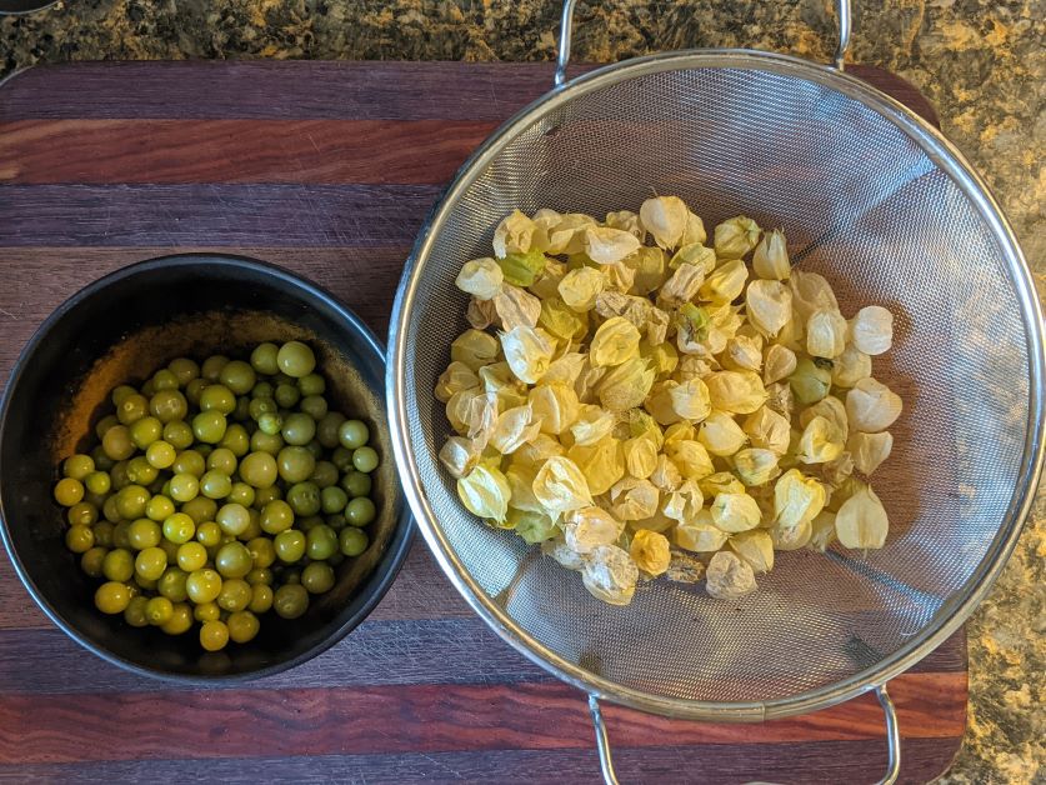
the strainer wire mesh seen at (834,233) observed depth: 55.3cm
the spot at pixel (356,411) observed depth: 54.3cm
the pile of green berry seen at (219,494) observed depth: 52.3cm
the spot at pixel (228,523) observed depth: 52.2cm
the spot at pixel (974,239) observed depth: 52.9cm
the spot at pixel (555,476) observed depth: 50.2cm
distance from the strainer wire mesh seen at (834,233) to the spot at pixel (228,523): 26.5cm
